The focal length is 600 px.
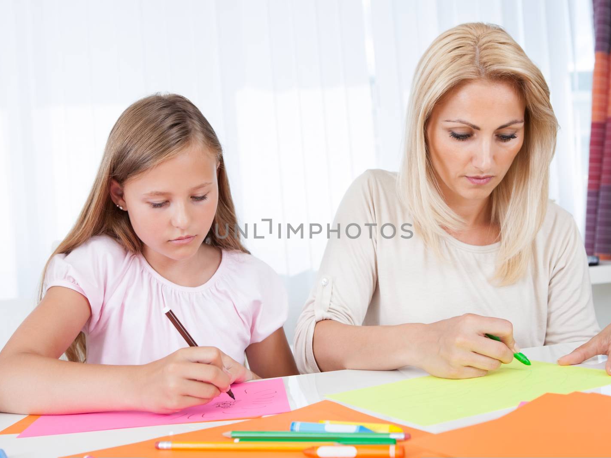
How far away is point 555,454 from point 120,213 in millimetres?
881

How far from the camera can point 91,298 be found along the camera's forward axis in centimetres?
103

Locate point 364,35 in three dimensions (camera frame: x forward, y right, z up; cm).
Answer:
(257, 25, 83)

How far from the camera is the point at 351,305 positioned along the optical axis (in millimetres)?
1111

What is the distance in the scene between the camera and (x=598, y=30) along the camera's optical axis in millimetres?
2627

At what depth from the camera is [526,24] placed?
2.75 metres

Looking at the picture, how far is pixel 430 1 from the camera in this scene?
2673 mm

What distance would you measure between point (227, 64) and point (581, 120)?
63.9 inches

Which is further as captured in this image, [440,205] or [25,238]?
[25,238]

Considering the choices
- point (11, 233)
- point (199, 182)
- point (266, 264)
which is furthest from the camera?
point (11, 233)

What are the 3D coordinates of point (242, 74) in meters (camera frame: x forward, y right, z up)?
(2.48, -0.26, 0.64)

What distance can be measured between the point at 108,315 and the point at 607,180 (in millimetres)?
2257

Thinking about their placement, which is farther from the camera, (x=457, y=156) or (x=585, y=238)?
(x=585, y=238)

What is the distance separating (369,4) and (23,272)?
1.81 metres

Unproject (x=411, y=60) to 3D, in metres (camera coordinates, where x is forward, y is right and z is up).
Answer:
(2.64, 0.47, 0.74)

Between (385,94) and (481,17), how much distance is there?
61 centimetres

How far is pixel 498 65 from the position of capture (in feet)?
3.46

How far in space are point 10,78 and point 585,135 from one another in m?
2.47

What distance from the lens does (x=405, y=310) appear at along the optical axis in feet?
3.80

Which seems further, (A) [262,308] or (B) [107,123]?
(B) [107,123]

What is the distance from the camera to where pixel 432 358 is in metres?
0.83

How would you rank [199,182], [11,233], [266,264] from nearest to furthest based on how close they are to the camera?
[199,182] → [266,264] → [11,233]

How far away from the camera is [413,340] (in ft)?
2.86
